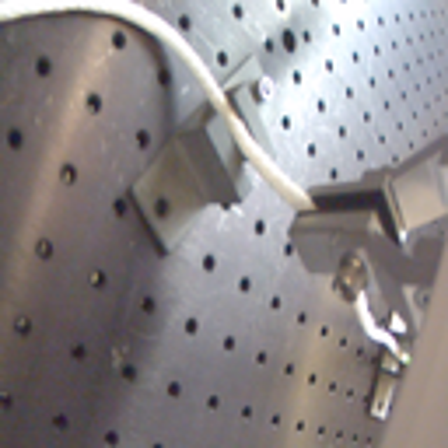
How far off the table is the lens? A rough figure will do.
15 cm
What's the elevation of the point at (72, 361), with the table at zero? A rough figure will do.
0 cm
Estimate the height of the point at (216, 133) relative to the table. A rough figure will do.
3 cm
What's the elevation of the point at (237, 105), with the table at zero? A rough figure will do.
3 cm
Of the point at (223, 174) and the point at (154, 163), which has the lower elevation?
The point at (154, 163)
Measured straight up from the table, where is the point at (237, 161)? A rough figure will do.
3 cm
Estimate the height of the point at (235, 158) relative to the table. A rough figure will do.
3 cm
